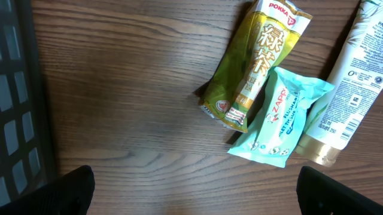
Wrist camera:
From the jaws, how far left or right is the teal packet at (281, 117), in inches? 4.0 inches right
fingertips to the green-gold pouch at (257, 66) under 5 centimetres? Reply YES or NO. NO
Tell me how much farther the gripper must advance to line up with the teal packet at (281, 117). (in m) 0.121 metres
